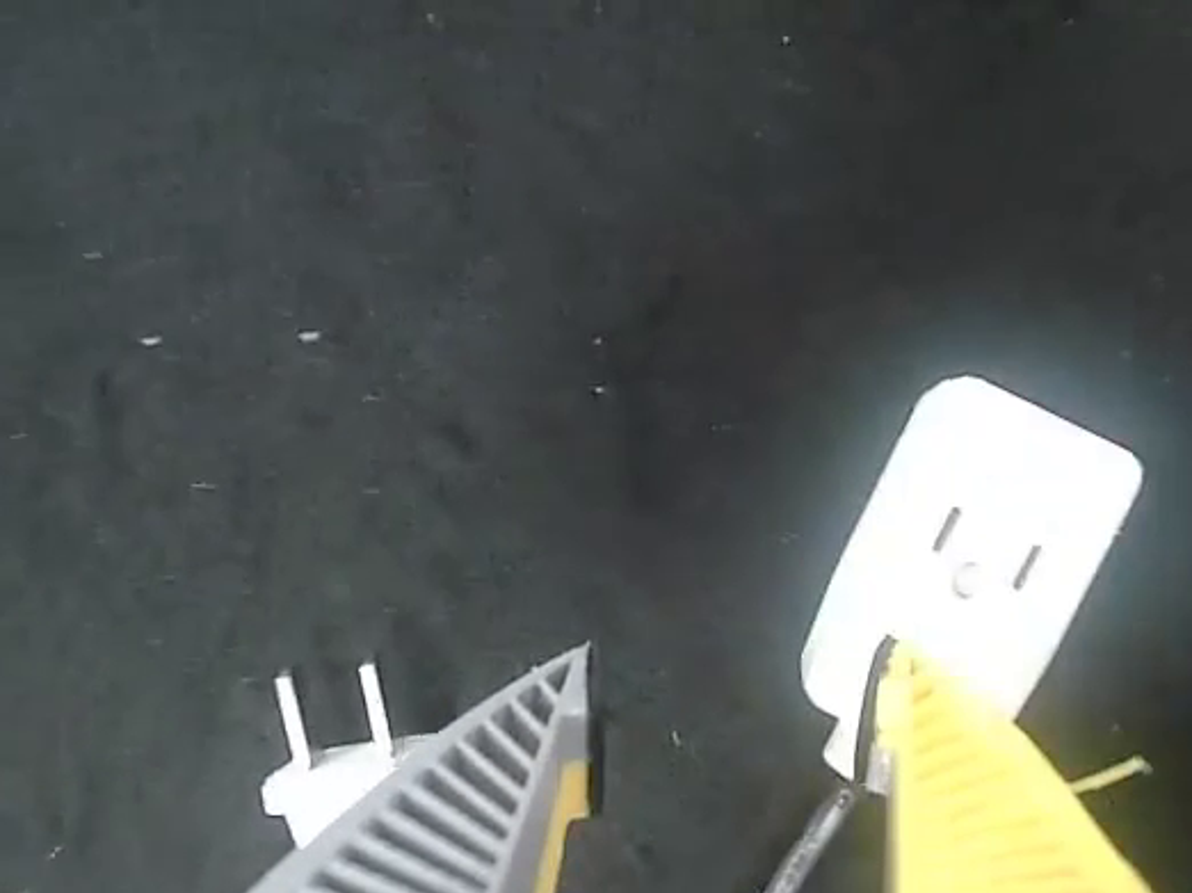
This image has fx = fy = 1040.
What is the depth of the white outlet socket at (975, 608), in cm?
15.9
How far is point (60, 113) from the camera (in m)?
0.17
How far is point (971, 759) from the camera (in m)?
0.11
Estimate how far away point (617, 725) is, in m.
0.17
